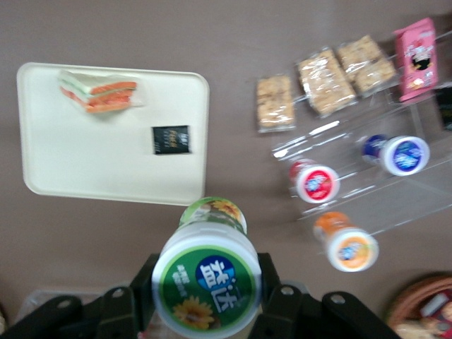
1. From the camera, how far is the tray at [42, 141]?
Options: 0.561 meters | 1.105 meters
0.561 meters
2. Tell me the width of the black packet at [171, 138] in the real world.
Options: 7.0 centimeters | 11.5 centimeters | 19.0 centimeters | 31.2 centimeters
7.0 centimeters
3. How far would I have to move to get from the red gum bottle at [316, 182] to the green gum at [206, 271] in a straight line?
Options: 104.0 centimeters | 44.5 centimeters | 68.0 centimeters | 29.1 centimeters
29.1 centimeters
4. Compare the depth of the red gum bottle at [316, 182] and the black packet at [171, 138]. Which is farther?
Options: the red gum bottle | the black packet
the black packet
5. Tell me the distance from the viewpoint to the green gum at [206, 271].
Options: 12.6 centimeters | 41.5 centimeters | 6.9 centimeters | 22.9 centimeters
12.6 centimeters
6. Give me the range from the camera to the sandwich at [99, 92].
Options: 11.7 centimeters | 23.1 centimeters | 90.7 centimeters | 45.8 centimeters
45.8 centimeters
